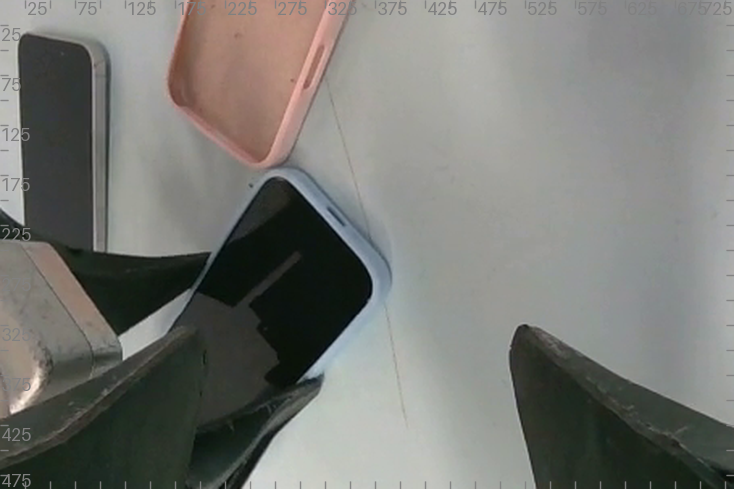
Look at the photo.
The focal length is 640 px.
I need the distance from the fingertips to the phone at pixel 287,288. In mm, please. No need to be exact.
137 mm
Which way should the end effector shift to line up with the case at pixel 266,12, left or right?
left
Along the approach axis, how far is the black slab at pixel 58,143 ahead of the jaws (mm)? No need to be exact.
191 mm
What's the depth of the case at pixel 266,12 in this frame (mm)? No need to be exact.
270 mm
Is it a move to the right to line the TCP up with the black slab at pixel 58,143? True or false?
false
